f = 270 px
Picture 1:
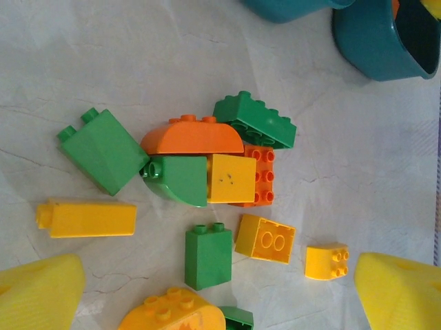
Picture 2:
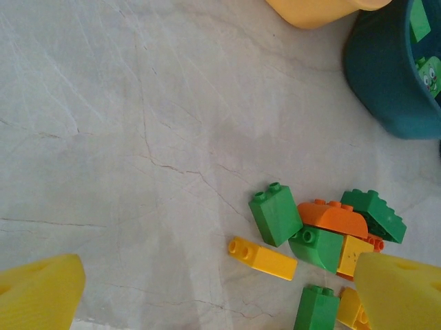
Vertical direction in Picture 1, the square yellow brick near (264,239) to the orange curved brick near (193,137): up.
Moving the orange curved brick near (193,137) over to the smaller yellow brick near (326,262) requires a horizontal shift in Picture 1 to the right.
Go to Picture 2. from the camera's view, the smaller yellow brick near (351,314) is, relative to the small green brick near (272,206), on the right.
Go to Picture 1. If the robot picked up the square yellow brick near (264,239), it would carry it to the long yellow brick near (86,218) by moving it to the left in the frame.
